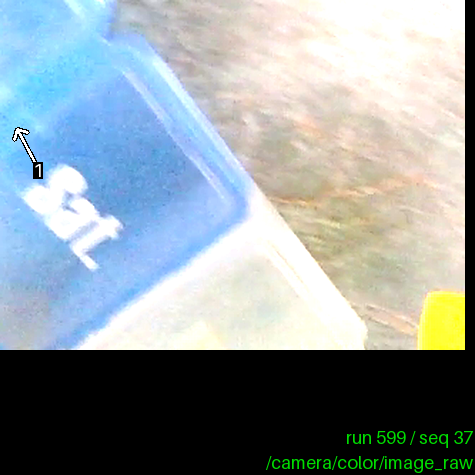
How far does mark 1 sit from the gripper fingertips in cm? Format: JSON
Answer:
{"estimate_cm": 5.1}
